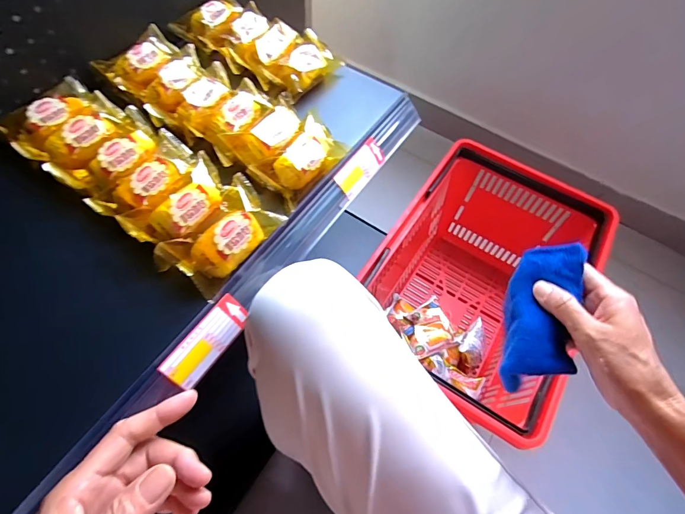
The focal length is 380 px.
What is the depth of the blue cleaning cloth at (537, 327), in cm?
36.9
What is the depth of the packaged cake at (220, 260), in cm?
40.7
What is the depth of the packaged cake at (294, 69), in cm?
55.9
